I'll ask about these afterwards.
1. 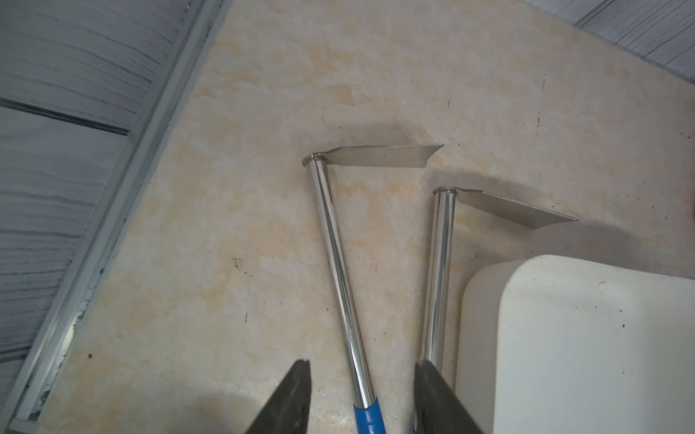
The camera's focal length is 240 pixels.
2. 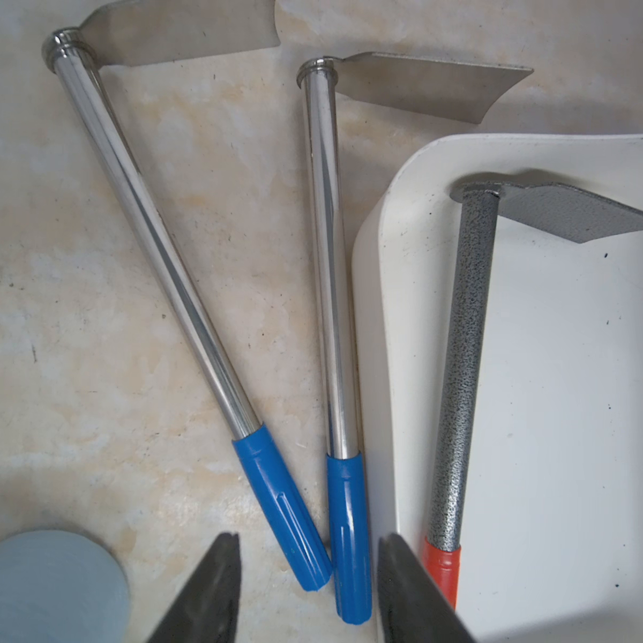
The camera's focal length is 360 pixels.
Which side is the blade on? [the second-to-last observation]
right
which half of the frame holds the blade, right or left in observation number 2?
left
